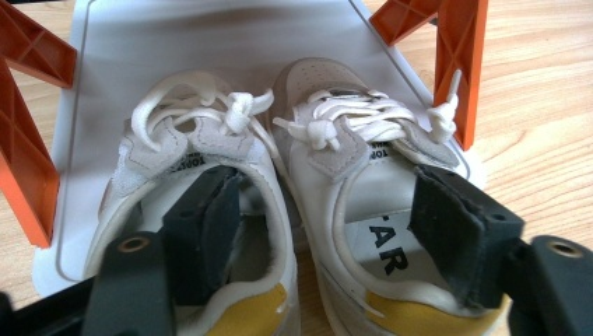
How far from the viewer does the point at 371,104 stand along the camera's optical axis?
4.50 inches

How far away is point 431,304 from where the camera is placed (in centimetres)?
6.7

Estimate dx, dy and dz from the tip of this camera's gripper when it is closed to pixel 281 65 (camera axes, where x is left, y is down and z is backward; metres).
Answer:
(0.021, -0.084, -0.112)

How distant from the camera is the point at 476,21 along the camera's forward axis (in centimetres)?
16.1

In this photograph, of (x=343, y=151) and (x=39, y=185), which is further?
(x=39, y=185)

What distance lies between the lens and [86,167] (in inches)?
6.58

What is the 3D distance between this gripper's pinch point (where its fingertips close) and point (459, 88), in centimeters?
12.4

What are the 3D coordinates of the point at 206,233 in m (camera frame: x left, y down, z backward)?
(0.020, 0.014, -0.068)

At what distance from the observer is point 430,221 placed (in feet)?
0.295

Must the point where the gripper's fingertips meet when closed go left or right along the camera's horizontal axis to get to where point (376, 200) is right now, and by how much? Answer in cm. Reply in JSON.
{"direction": "right", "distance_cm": 1.9}

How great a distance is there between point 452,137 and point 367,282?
0.151 metres

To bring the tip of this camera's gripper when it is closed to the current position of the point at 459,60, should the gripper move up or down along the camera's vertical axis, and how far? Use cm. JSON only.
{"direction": "up", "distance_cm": 7.1}

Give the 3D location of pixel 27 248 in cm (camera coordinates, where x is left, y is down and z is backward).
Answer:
(13.5, 4.0, -15.1)

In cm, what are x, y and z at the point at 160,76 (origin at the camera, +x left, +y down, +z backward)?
(9.5, -6.4, -21.1)

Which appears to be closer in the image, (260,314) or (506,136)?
(260,314)

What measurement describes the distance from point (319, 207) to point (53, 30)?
0.281 metres

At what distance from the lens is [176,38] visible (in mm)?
235

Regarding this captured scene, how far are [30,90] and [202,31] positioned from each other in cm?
12.6

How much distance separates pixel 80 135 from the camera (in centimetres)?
17.8

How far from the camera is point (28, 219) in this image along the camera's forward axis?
5.25 inches

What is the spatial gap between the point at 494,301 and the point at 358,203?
0.049 meters

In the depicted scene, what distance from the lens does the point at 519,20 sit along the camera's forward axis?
302 millimetres

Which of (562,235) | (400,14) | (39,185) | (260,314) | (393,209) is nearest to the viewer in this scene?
(260,314)

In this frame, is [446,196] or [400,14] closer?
[446,196]

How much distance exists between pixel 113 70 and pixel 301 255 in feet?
0.591

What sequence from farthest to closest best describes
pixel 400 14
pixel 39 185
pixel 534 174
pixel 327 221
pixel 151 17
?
pixel 151 17, pixel 400 14, pixel 534 174, pixel 39 185, pixel 327 221
